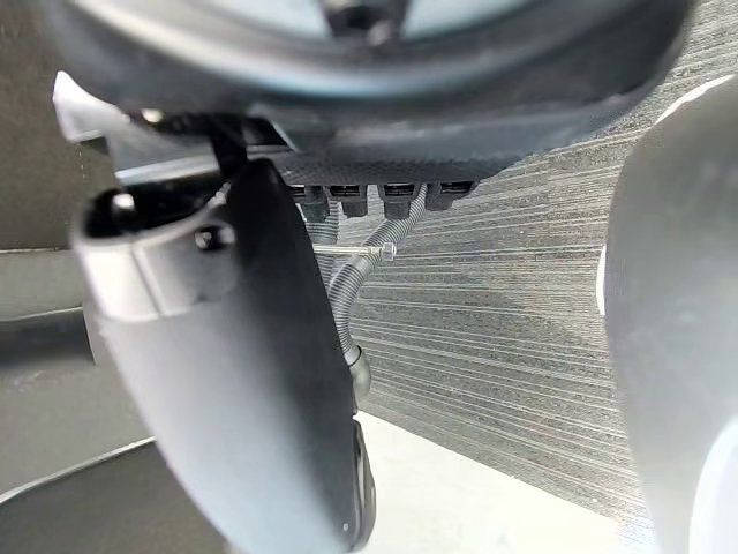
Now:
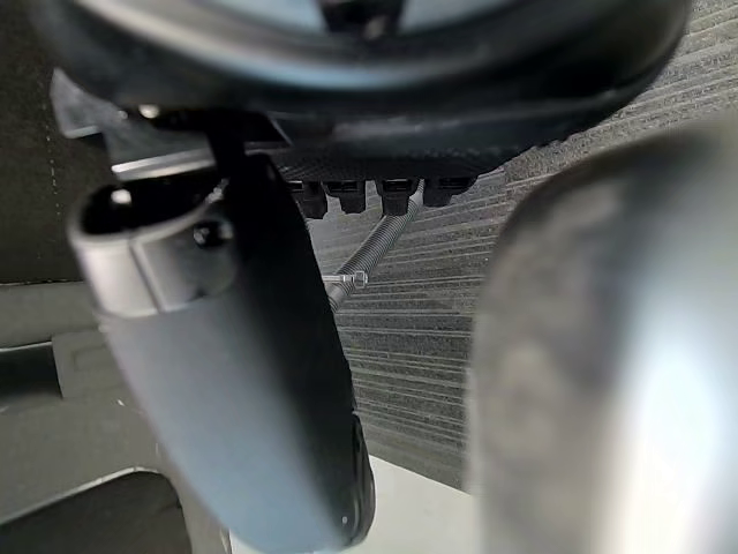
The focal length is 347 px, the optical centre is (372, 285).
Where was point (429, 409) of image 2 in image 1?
[452, 383]
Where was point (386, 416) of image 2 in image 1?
[408, 387]
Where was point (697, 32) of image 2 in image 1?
out of view
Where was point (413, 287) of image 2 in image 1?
[441, 261]
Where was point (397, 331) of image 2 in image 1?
[422, 305]
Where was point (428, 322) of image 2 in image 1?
[455, 297]
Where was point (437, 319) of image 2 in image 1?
[465, 293]
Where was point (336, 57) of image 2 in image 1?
on the gripper
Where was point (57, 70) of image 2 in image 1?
on the gripper
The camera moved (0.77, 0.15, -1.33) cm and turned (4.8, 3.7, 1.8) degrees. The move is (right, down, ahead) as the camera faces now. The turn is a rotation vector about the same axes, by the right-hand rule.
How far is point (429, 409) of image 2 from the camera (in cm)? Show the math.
In image 1: (452, 383)
Lens distortion: small
With the camera's turn undone = (452, 383) rotated by (-4.8, -3.7, -1.8) degrees = (434, 411)
Disparity in x = 434 − 429 = 5 px, too small to triangulate
Estimated depth ≈ 79.9 cm
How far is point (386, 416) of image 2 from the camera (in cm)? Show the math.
In image 1: (408, 387)
Lens distortion: small
With the camera's turn undone = (408, 387) rotated by (-4.8, -3.7, -1.8) degrees = (390, 418)
Disparity in x = 390 − 386 = 4 px, too small to triangulate
Estimated depth ≈ 89.0 cm
